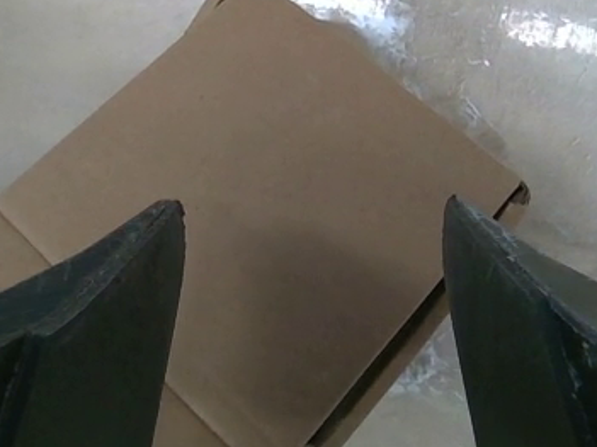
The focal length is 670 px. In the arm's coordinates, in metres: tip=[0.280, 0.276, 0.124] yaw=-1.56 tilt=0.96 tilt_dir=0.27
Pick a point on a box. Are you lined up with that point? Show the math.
Box: pixel (312, 174)
Going straight down, the gripper lands at: (345, 206)
Offset right in the image ≈ -0.009 m
Offset up in the image ≈ 0.008 m
Image right, in the arm's axes = (cos(yaw), sin(yaw)) = (cos(-1.56), sin(-1.56)) = (0.011, -1.000)
Image up, in the arm's axes = (-sin(yaw), cos(yaw)) = (1.000, 0.011)
Move = offset right * image right + offset up * image up = -0.009 * (0.011, -1.000) + 0.008 * (1.000, 0.011) = (0.008, 0.009) m
Target = tip + move = (0.280, 0.276) + (0.008, 0.009) = (0.288, 0.285) m
Distance to move = sqrt(0.008^2 + 0.009^2) = 0.012 m
Lined up (within 0.02 m)? 0.012 < 0.02, so yes
